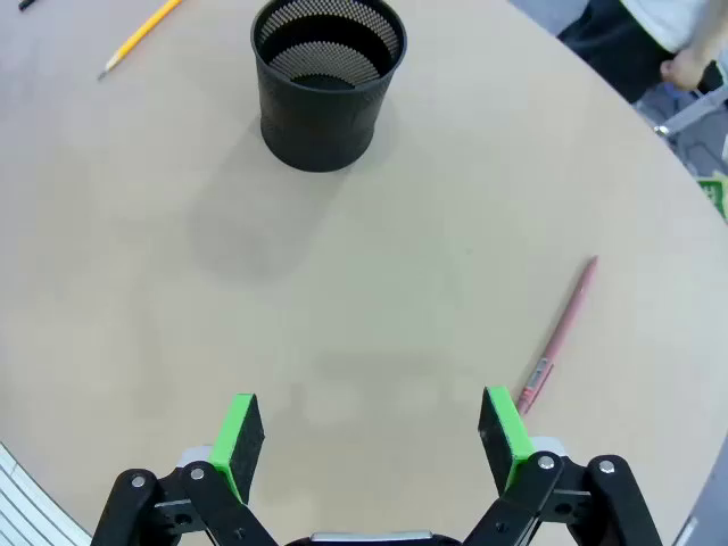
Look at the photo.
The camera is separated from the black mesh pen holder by 27.3 cm.
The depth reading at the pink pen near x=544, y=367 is 27.8 cm.
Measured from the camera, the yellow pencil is 26.5 cm away.
